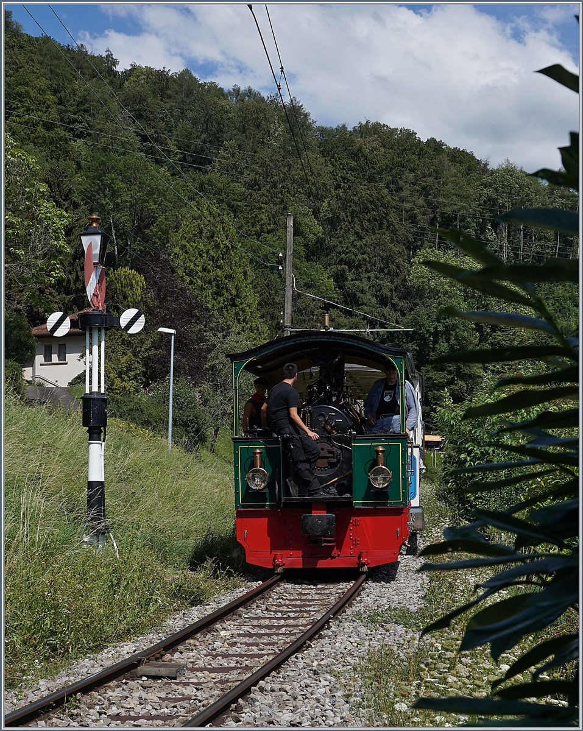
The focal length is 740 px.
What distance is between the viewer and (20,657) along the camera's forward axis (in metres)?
5.46

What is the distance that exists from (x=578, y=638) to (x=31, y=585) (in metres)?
5.70

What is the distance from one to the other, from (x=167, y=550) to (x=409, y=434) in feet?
11.4

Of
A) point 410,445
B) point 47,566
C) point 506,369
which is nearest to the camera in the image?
point 47,566

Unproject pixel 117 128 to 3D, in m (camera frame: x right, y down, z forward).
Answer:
(-12.98, -17.70, 54.97)

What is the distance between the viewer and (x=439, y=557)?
993 centimetres

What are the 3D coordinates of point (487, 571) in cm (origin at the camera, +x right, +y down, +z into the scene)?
(227, 238, 852)

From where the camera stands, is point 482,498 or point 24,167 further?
point 24,167

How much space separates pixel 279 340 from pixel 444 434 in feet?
24.5

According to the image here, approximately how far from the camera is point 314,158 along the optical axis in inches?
2638

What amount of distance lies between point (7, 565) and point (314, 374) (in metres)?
5.56

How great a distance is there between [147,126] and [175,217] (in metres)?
15.6

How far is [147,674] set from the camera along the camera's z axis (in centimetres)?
529

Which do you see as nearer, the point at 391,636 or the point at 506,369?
the point at 391,636

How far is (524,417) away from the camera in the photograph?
385 inches

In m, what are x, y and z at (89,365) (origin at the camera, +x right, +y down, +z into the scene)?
(-2.45, 0.00, 8.93)

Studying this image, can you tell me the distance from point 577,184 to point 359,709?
408 cm

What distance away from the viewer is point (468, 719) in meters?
4.09

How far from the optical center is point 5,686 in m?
4.93

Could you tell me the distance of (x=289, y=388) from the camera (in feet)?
29.0

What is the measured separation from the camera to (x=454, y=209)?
70.1 m

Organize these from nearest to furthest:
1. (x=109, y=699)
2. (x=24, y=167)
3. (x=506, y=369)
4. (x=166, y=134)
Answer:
1. (x=109, y=699)
2. (x=506, y=369)
3. (x=24, y=167)
4. (x=166, y=134)
